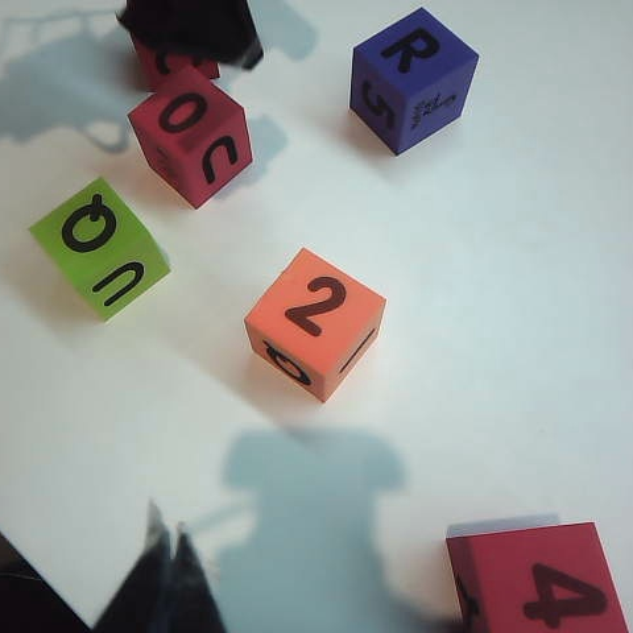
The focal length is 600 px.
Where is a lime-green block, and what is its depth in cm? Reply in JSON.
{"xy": [92, 236], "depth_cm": 33.0}
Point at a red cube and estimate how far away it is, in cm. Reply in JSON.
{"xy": [189, 125], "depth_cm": 34.8}
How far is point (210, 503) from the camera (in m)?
0.317
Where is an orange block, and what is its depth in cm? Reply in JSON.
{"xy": [315, 322], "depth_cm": 29.3}
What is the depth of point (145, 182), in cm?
40.1
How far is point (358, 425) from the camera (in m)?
0.322
